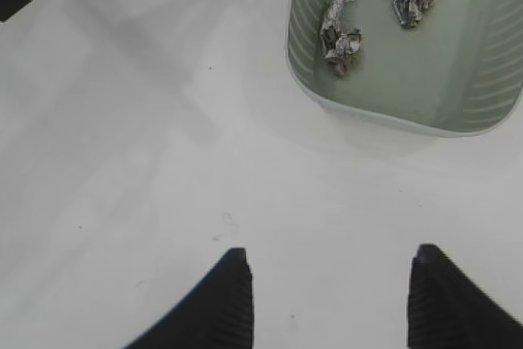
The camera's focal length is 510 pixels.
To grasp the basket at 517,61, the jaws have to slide right.
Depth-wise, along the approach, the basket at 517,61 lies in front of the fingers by 0.22m.
